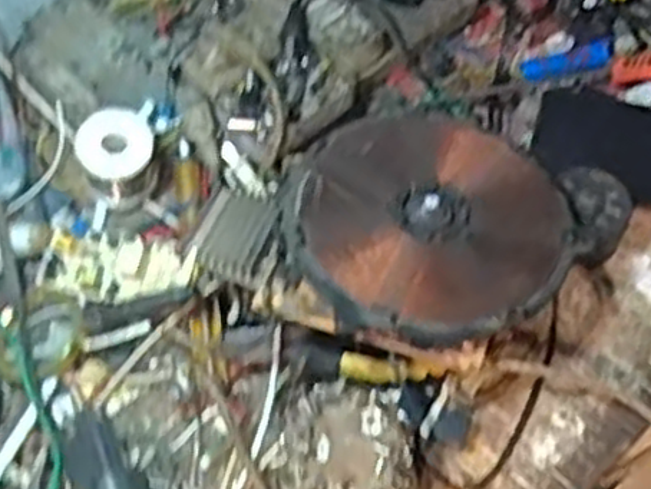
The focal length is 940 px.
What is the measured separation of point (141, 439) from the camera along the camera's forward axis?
606 millimetres

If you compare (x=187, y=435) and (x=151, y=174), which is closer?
(x=187, y=435)

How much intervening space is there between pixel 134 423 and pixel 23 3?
361 millimetres

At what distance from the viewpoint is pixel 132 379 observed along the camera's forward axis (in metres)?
0.621

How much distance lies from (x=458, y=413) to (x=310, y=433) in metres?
0.109

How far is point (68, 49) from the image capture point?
0.687 meters

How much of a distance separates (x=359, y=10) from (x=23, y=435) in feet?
1.312

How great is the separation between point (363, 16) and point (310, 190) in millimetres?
195

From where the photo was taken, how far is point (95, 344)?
0.613 metres

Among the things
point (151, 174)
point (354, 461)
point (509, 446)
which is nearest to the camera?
point (354, 461)

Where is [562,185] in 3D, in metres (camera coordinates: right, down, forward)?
(0.160, -0.040, 0.645)

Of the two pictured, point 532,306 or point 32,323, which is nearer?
point 532,306

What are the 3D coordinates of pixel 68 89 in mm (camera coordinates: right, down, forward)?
(-186, -112, 679)

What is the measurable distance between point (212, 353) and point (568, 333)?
23.7 cm

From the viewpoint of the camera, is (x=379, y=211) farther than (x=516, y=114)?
No

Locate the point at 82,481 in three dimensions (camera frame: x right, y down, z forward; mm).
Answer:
(-141, 137, 540)

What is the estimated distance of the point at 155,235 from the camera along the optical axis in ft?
2.129

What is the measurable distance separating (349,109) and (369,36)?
61 millimetres

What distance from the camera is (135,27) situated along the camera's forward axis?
0.725 metres

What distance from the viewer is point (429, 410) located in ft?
1.975

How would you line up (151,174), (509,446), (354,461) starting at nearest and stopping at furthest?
(354,461)
(509,446)
(151,174)

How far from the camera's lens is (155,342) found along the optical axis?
63.2 centimetres

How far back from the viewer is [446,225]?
0.602 meters
